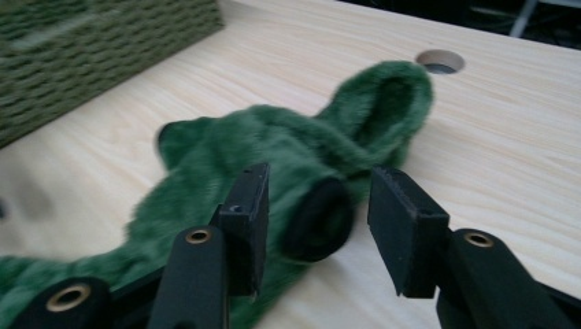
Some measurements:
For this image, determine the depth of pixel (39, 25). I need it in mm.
Around 469 millimetres.
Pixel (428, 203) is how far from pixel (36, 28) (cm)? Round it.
Roughly 63 centimetres in a straight line.
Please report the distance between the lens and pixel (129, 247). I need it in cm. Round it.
18 centimetres.
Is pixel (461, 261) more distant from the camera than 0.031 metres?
yes
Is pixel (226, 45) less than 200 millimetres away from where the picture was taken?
no
